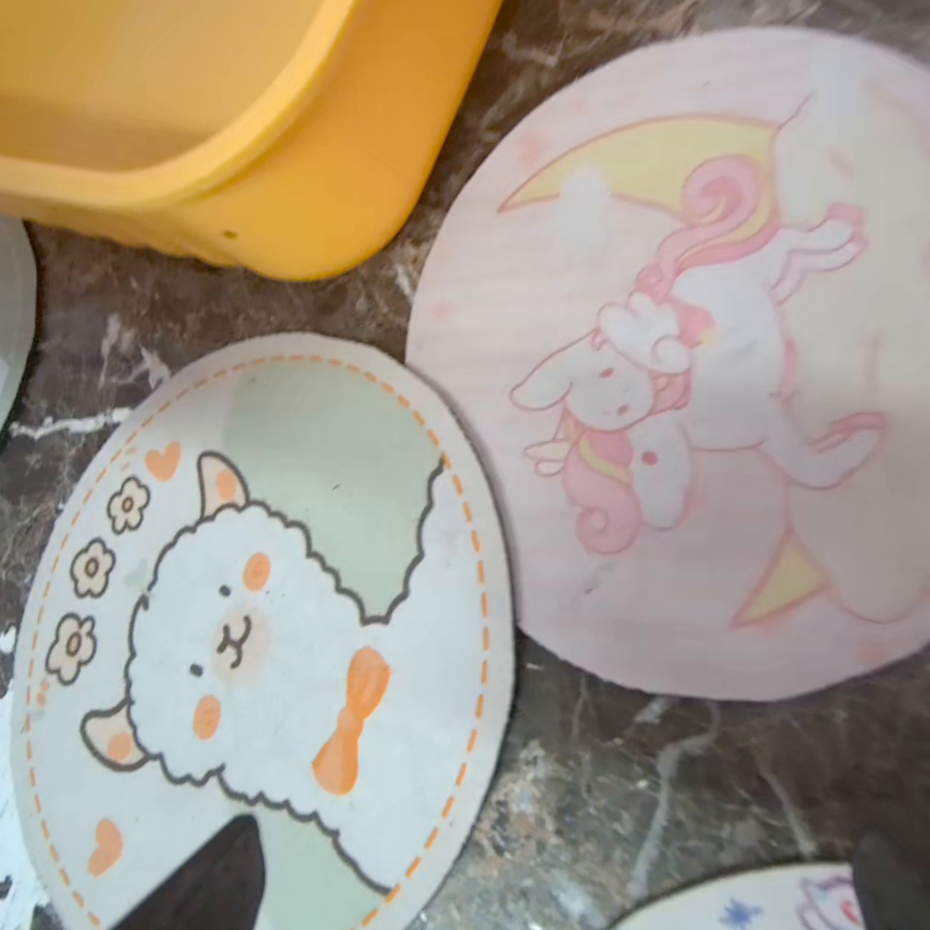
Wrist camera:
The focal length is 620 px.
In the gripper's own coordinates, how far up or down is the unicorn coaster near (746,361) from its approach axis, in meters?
The TCP, moving up or down in the gripper's own frame to center on the unicorn coaster near (746,361), needs to go 0.030 meters up.

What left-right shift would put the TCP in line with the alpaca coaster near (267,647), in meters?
The left-right offset of the alpaca coaster near (267,647) with respect to the end effector is 0.091 meters to the left.

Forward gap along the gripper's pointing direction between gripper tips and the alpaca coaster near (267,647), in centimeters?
The remaining forward travel before the fingers are even with the alpaca coaster near (267,647) is 7.8 centimeters.

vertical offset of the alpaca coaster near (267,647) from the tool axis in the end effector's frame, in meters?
The up/down offset of the alpaca coaster near (267,647) from the tool axis, in the gripper's own frame, is 0.049 meters down.

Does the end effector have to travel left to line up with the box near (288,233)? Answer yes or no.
yes

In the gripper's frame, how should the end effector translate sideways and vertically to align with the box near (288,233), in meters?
The in-plane displacement from the gripper axis to the box near (288,233) amounts to 0.080 meters to the left and 0.057 meters up.

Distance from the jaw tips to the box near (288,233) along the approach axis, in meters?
Depth-wise, along the approach, the box near (288,233) lies in front of the fingers by 0.117 meters.

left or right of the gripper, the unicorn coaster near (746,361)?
The lateral correction needed for the unicorn coaster near (746,361) is to the right.

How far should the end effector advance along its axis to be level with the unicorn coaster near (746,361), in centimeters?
To be level with the unicorn coaster near (746,361), the gripper must still advance 9.6 centimeters.

